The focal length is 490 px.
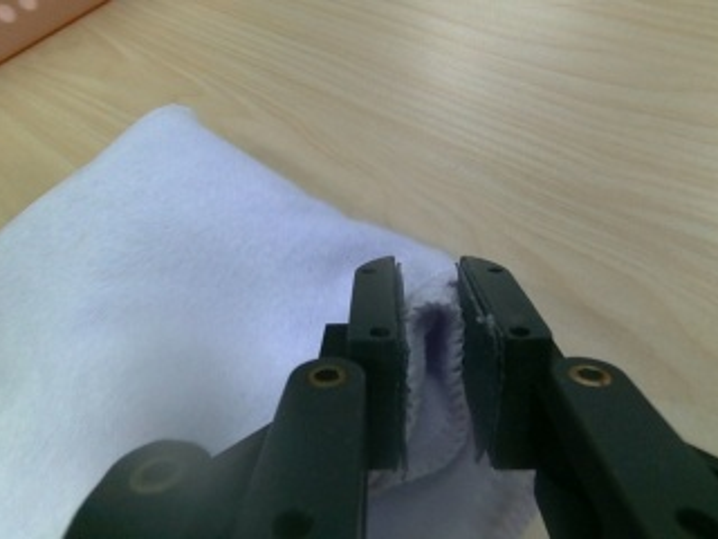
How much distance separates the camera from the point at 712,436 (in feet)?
0.408

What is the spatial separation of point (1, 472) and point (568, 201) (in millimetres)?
199

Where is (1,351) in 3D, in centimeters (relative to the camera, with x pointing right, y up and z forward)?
(-12.3, -2.8, 17.4)

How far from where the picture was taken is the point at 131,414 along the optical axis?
144 millimetres

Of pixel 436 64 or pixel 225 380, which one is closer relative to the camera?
pixel 225 380

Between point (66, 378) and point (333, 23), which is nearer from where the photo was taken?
point (66, 378)

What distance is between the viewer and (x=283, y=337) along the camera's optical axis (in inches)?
6.06

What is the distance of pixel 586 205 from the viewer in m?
0.173

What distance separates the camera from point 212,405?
0.142 meters

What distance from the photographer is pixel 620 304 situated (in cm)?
15.0

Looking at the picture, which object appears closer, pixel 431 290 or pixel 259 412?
pixel 431 290

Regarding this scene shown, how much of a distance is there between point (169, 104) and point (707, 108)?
0.250 meters

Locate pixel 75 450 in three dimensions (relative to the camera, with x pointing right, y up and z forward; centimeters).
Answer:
(-7.9, -5.0, 13.9)

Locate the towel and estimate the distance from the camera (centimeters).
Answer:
(135, 304), 17.4 centimeters

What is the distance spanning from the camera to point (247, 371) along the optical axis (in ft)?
0.485

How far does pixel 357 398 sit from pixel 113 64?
0.304 m

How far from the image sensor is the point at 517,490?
0.362 ft

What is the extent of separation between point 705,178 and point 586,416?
0.510 ft
